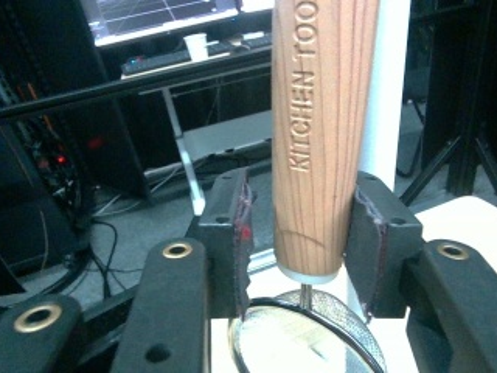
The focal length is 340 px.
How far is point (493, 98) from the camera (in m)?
1.385
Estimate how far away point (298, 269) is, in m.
0.099
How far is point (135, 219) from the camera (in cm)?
163.9
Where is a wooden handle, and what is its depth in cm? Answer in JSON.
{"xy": [325, 28], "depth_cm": 7.0}
